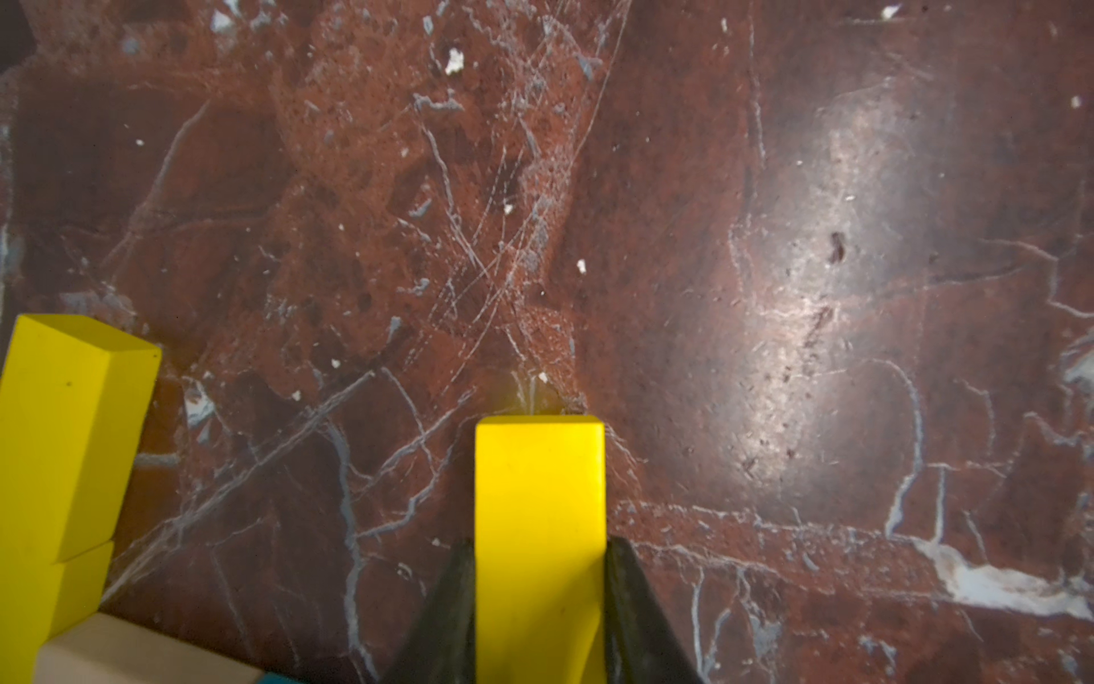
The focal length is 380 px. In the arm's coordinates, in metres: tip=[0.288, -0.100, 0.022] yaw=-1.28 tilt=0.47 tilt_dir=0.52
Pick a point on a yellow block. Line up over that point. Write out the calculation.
Yellow block: pixel (540, 492)
Going straight down, the gripper lands at: (545, 557)
Gap right in the picture ≈ 0.000 m
Gap up in the picture ≈ 0.018 m
Picture right, in the arm's axes = (cos(yaw), sin(yaw)) = (cos(-1.28), sin(-1.28)) = (0.287, -0.958)
Picture up, in the arm's axes = (-sin(yaw), cos(yaw)) = (0.958, 0.287)
Move = gap right × picture right + gap up × picture up = 0.000 × (0.287, -0.958) + 0.018 × (0.958, 0.287) = (0.017, 0.005) m
Goal = tip + move = (0.288, -0.100) + (0.017, 0.005) = (0.305, -0.095) m
Length of the move = √(0.017² + 0.005²) = 0.018 m
Lined up before the move (within 0.02 m)? 0.018 < 0.02, so yes
